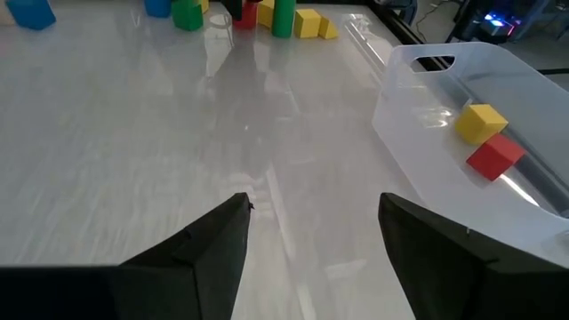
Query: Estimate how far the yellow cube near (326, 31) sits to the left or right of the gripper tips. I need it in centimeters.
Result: right 5.4 cm
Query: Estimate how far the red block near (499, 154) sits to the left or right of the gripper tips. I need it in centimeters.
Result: right 19.2 cm
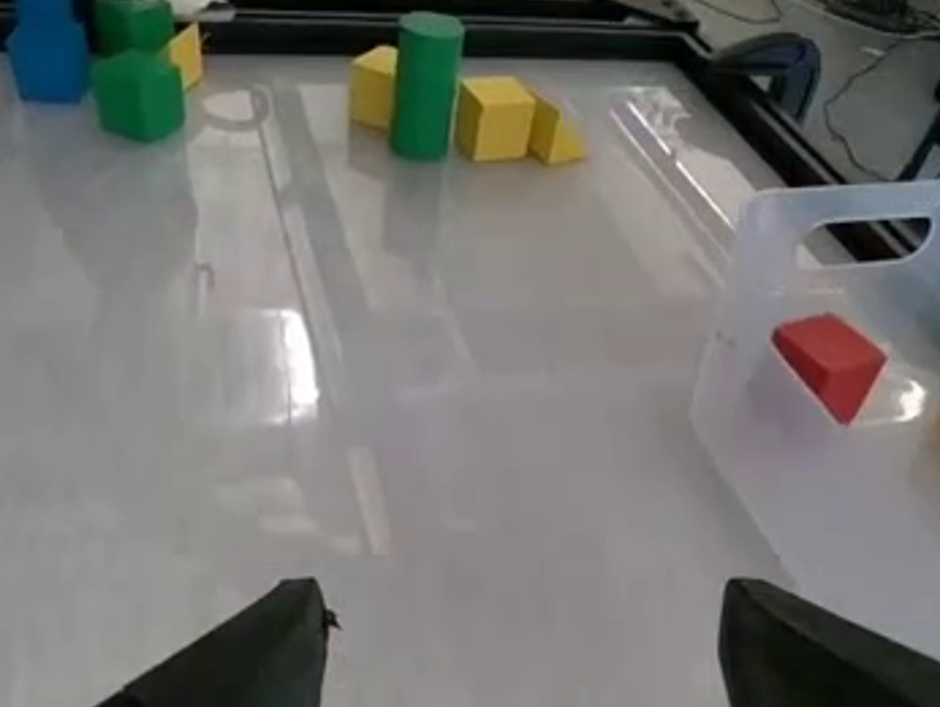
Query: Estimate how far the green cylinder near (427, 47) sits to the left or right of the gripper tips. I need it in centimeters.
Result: left 1.3 cm
